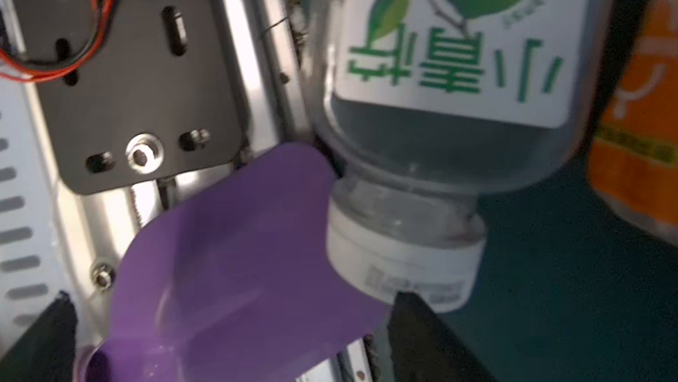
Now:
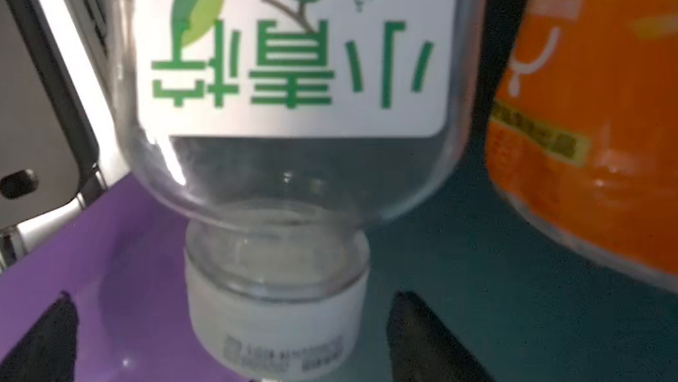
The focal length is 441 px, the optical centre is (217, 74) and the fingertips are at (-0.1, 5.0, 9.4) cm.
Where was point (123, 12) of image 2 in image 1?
[336, 10]
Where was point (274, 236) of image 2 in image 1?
[415, 191]
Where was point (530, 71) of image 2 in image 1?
[635, 98]
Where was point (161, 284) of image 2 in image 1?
[295, 240]
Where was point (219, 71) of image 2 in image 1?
[398, 59]
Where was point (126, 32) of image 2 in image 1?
[336, 24]
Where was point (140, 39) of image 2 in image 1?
[344, 30]
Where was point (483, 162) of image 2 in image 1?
[584, 175]
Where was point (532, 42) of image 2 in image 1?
[637, 75]
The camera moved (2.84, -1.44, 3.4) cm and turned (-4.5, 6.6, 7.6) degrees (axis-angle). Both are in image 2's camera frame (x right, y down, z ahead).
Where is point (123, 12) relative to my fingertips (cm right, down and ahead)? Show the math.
In image 1: (336, 10)
Lens distortion: small
Without the rotation = (336, 10) rotated by (4.5, -6.6, -7.6) degrees = (273, -36)
Shift in x = 273 - 123 = 150 px
Pixels from centre = 273 - 217 = 56 px
Depth = (focal length * move right - pixels from centre * move ahead) / shift = (441 * 2.84 - 56 * 3.4) / 150 = (1252.44 - 190.4) / 150 = 1062.04 / 150 = 7.1 cm
Right of the camera = (x - centre x) * depth / focal length = (123 - 217) * 7.1 / 441 = -1.5 cm
Down from the camera = (y - centre y) * depth / focal length = (12 - 74) * 7.1 / 441 = -1.0 cm
Offset = (right, down, depth) - fingertips = (-1.5, -1.0, 7.1) - (-0.1, 5.0, 9.4) = (-1.4, -6.0, -2.3) cm
Between the fingers? no
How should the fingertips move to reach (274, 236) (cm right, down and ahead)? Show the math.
In image 1: (415, 191)
Lens distortion: small
Without the rotation = (415, 191) rotated by (4.5, -6.6, -7.6) degrees = (365, 128)
Shift in y = 128 - 236 = -108 px
Pixels from centre = 128 - 74 = 54 px
Depth = (focal length * move down - pixels from centre * move ahead) / shift = (441 * (-1.44) - 54 * 3.4) / (-108) = (-635.04 - 183.6) / (-108) = -818.64 / (-108) = 7.6 cm
Right of the camera ≈ 1.0 cm
Down from the camera ≈ 2.6 cm
Offset = (right, down, depth) - fingertips = (1.0, 2.6, 7.6) - (-0.1, 5.0, 9.4) = (1.1, -2.4, -1.8) cm
Between the fingers? no
